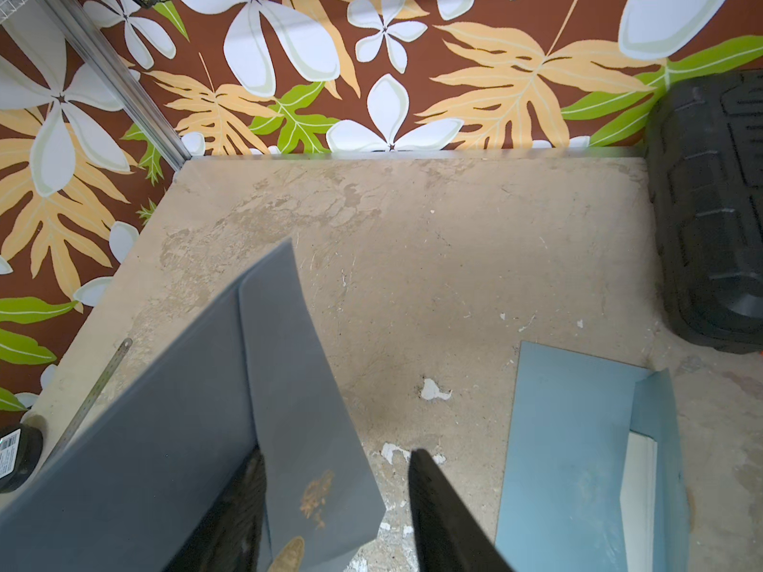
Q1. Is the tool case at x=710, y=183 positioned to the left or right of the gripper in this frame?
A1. right

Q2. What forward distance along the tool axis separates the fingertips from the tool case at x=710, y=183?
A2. Estimated 23.5cm.

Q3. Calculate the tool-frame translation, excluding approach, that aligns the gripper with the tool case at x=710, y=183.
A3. Go 33.5cm right and 3.6cm up.

